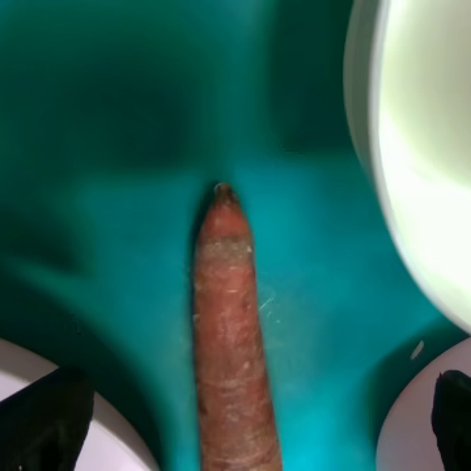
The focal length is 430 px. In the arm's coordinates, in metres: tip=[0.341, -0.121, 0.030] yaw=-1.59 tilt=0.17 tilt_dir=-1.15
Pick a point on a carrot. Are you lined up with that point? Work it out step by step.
Carrot: at (238, 433)
Where the gripper would land: (249, 337)
Gap right in the image ≈ -0.004 m
Gap up in the image ≈ -0.029 m
Image right, in the arm's axes = (cos(yaw), sin(yaw)) = (cos(-1.59), sin(-1.59)) = (-0.019, -1.000)
Image up, in the arm's axes = (-sin(yaw), cos(yaw)) = (1.000, -0.019)
Move = gap right × image right + gap up × image up = -0.004 × (-0.019, -1.000) + (-0.029) × (1.000, -0.019) = (-0.029, 0.005) m
New position = tip + move = (0.341, -0.121) + (-0.029, 0.005) = (0.312, -0.116) m
Length of the move = √((-0.029)² + 0.005²) = 0.029 m
Lined up (within 0.02 m)? 0.029 ≥ 0.02, so no
